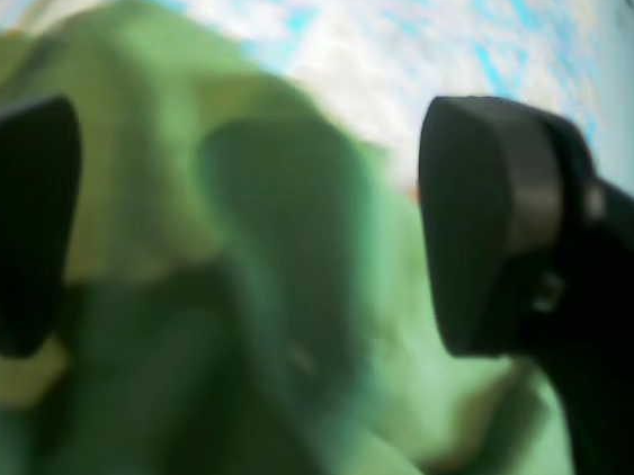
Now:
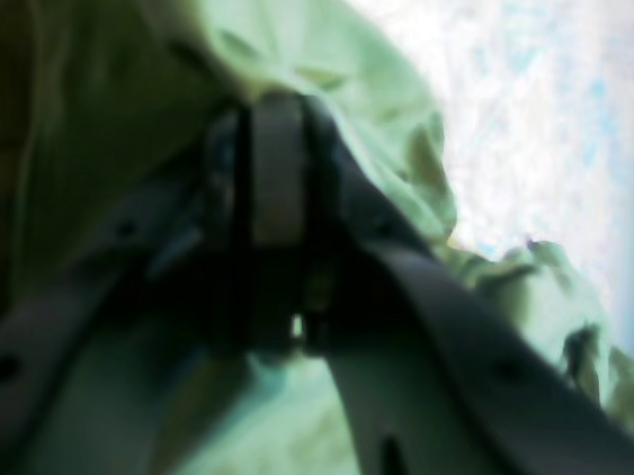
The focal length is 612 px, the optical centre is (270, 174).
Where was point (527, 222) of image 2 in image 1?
hidden
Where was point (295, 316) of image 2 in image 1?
moved
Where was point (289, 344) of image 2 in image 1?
moved
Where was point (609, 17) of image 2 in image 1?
out of view
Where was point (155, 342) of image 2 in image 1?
on the gripper
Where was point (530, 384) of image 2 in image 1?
on the gripper
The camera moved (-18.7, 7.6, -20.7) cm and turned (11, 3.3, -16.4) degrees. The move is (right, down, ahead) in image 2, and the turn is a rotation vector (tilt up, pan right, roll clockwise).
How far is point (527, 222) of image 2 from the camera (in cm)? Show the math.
Same point in image 1: hidden, so can't triangulate
Depth ~ 46.6 cm
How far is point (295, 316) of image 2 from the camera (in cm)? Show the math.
Same point in image 1: it moved, so can't triangulate
Depth ~ 10.3 cm
